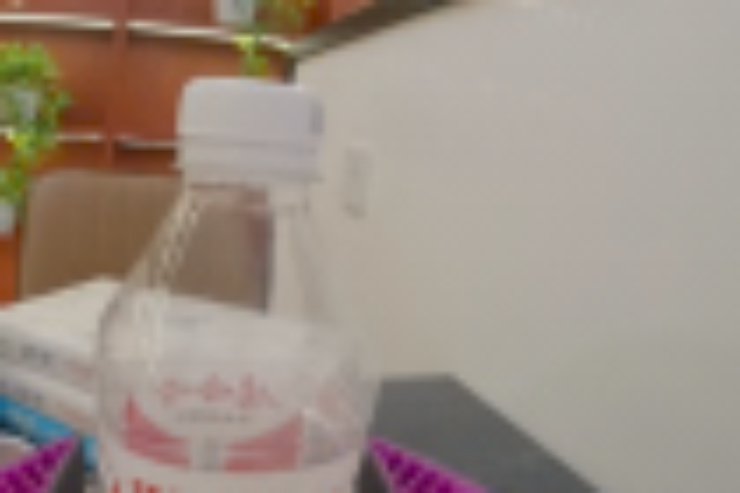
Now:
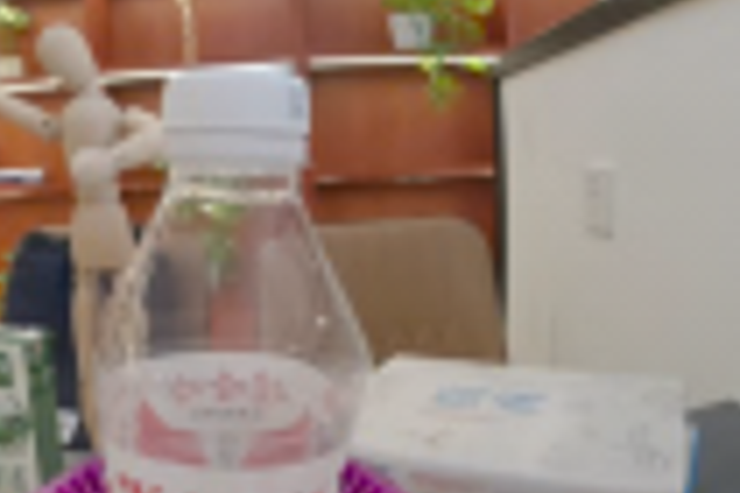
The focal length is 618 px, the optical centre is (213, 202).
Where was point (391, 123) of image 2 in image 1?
hidden
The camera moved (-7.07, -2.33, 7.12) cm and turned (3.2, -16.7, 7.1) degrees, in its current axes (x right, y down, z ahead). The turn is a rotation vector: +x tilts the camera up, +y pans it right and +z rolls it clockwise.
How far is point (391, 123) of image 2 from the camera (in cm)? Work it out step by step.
Same point in image 1: hidden, so can't triangulate
Estimated depth ≈ 223.8 cm
